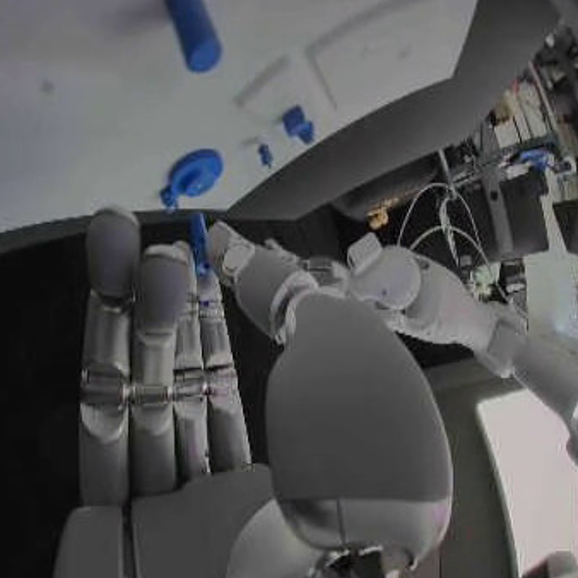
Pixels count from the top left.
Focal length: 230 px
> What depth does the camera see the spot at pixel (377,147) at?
Depth: 434 millimeters.
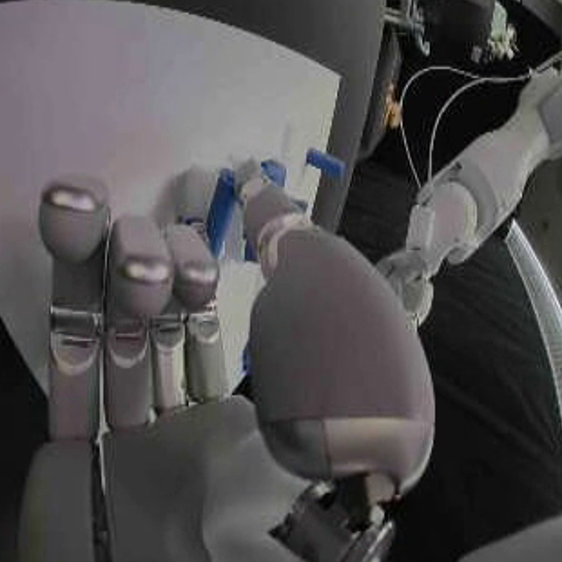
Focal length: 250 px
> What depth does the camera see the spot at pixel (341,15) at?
Depth: 240 millimeters.
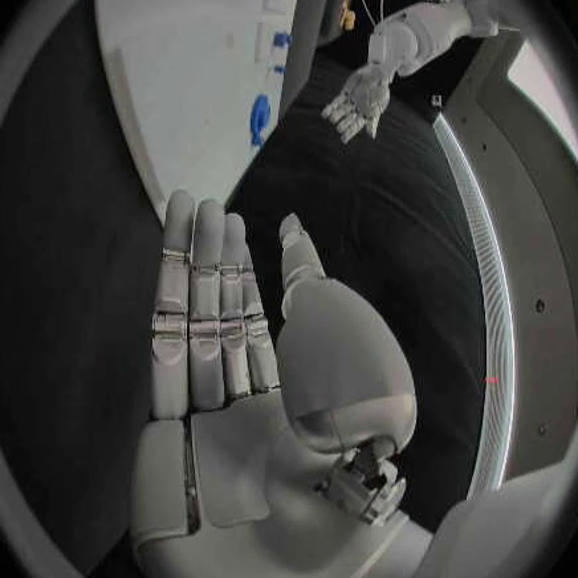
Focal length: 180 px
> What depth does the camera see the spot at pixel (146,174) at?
Depth: 105 millimeters.
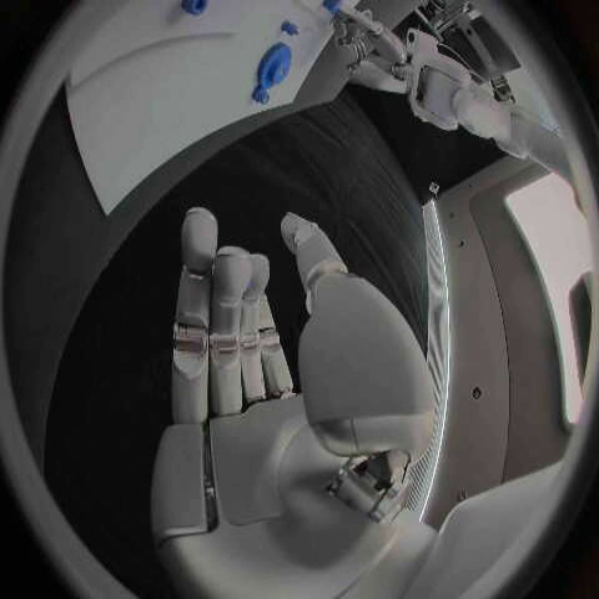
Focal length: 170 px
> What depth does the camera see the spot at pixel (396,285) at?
Depth: 1202 millimeters.
